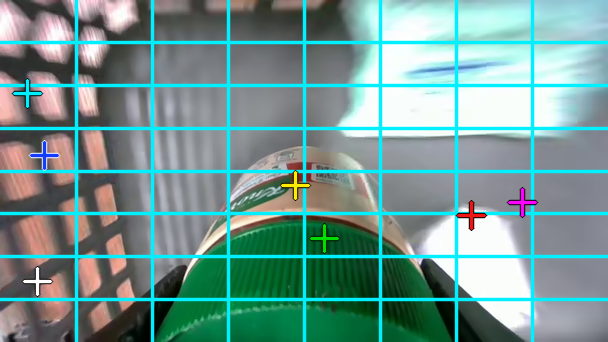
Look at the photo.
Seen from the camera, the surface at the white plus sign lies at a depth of 14.9 cm.
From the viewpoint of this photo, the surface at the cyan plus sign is 14.1 cm away.
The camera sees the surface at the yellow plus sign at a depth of 8.2 cm.
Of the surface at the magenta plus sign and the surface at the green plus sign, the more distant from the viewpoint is the surface at the magenta plus sign.
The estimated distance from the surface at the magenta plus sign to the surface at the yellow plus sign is 19.8 cm.
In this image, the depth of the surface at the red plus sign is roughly 21.2 cm.
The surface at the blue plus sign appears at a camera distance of 15.0 cm.
